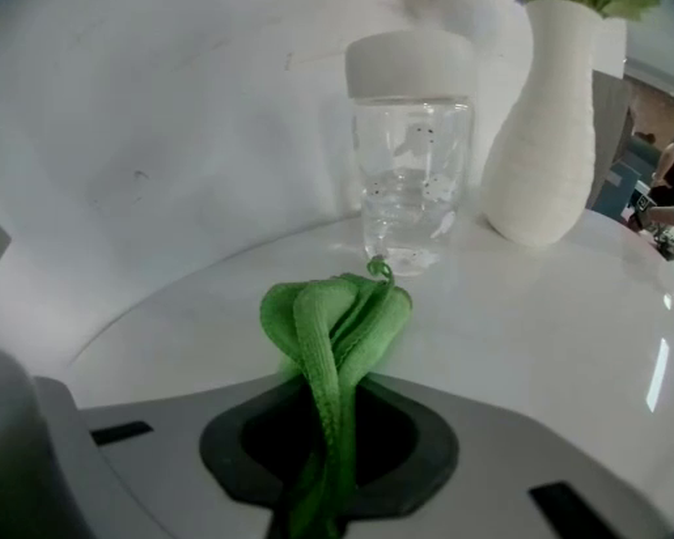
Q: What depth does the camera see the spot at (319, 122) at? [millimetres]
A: 163 millimetres
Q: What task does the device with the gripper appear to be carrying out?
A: It appears to be holding a green cloth over a white surface, possibly to wipe it.
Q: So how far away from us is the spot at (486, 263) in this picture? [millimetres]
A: 149 millimetres
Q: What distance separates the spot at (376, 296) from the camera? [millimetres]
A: 112 millimetres
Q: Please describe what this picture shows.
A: The picture shows a gripper holding a green cloth in front of a glossy white surface, on which stand a clear container with a white lid and a white vase with some greenery.
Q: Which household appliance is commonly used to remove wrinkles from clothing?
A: A clothes iron.
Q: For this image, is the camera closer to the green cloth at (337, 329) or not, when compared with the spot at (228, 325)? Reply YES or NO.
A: YES
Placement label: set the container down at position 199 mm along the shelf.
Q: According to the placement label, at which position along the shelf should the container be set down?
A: The container should be set down at 199 mm along the shelf.
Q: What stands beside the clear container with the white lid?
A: A white vase stands next to the clear container on the white surface.
